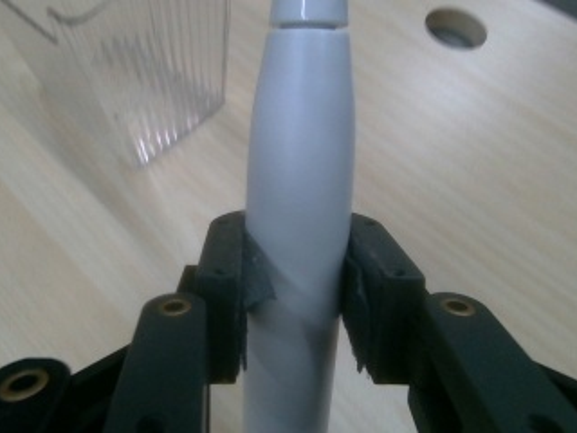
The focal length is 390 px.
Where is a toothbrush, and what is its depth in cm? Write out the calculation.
Pixel: (302, 170)
Edges: (245, 213), (350, 219)
Size in the image = sqrt((350 - 245)^2 + (219 - 213)^2) = 105 px
Actual size: about 2.3 cm
Depth = focal length * actual size / size in the image = 390 * 2.3 / 105 = 8.5 cm
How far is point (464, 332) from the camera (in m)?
0.062
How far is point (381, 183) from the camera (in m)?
0.244
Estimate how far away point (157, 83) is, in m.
0.196
